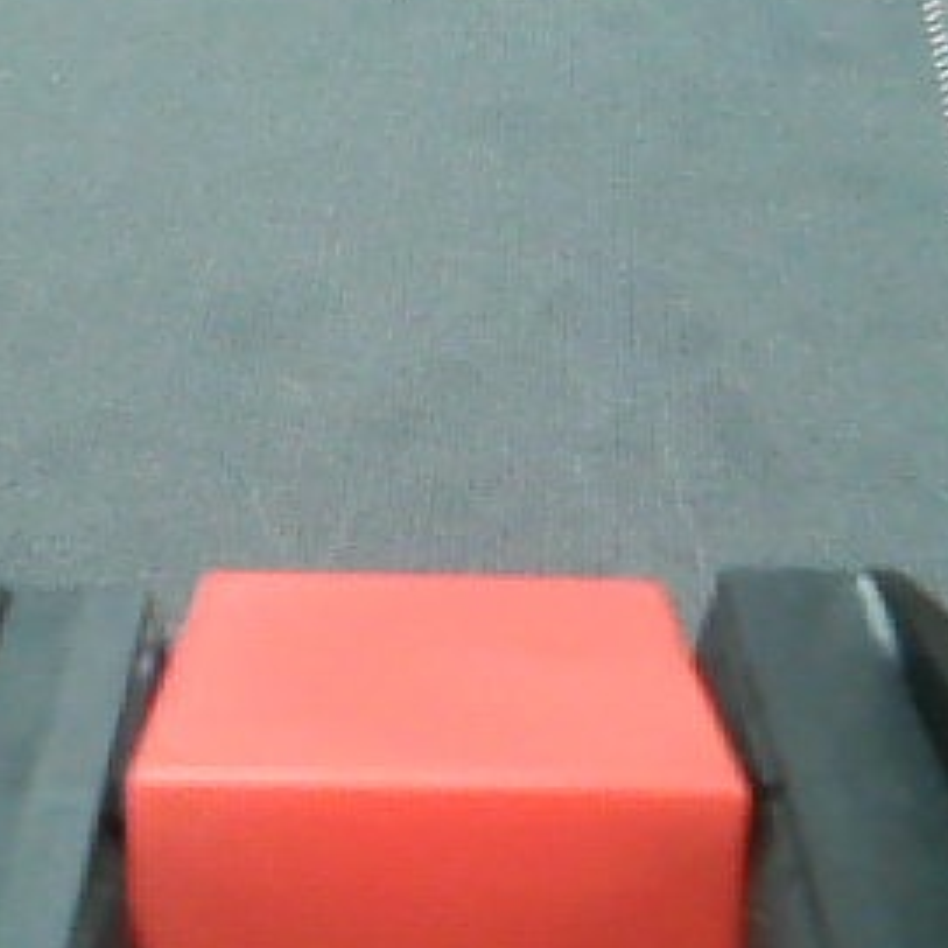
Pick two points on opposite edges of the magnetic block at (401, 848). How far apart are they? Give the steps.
True size ≈ 3.1 cm
Edges: (131, 848), (743, 848)
Apparent size = 743 - 131 = 612 px
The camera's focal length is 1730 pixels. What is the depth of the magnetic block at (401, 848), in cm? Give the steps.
Distance = focal length × true size / apparent size = 1730 × 3.1 / 612 = 8.8 cm
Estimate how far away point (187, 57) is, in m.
0.613
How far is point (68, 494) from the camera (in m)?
0.455
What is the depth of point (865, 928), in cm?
7.7
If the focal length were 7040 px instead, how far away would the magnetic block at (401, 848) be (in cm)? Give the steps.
Distance = focal length × true size / apparent size = 7040 × 3.1 / 612 = 35.7 cm
